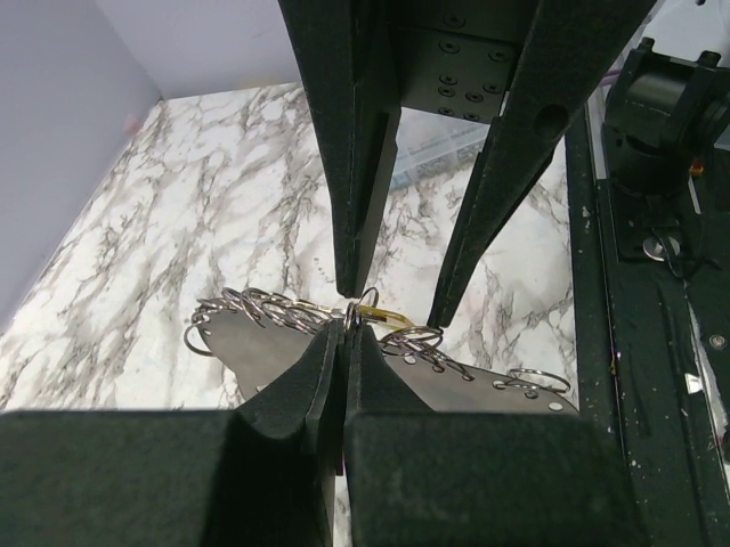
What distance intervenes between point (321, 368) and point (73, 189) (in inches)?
30.45

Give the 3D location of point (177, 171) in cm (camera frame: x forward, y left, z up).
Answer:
(69.8, 30.1, 16.9)

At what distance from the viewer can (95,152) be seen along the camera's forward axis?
0.739 m

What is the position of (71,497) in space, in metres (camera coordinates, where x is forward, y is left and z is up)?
(0.030, 0.020, -0.015)

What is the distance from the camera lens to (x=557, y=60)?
0.315 feet

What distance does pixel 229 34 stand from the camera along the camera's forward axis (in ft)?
2.423

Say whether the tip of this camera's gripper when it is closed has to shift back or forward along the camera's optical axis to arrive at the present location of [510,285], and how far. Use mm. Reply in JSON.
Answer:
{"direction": "forward", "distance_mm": 292}

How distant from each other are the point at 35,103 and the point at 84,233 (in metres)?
0.197

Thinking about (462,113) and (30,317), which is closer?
(462,113)

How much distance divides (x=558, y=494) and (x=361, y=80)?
0.110 metres

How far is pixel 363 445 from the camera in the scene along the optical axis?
0.105ft

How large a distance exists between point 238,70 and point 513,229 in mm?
593

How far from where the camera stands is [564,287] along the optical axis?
0.425m

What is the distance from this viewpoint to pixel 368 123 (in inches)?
5.17

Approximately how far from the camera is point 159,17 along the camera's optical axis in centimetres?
73.6

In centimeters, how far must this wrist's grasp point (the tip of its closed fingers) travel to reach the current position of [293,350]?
2.9

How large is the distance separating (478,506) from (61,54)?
884 mm

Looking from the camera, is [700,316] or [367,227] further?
[700,316]

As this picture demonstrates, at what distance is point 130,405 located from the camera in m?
0.475

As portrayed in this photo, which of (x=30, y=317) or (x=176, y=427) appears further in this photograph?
(x=30, y=317)

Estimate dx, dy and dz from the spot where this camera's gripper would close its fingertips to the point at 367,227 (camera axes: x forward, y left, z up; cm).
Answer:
(0.8, -0.6, 3.7)

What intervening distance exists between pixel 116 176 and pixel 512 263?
25.66 inches

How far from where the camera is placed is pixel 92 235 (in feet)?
2.176

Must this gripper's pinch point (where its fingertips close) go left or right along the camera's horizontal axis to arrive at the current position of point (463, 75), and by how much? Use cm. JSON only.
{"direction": "right", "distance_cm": 3.7}

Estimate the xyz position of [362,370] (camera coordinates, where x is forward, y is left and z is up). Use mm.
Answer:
(100, 1, -21)

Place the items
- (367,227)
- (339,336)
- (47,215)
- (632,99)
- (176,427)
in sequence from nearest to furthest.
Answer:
1. (176,427)
2. (339,336)
3. (367,227)
4. (632,99)
5. (47,215)

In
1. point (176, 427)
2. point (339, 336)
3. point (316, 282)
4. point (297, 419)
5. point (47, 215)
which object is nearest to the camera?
point (176, 427)
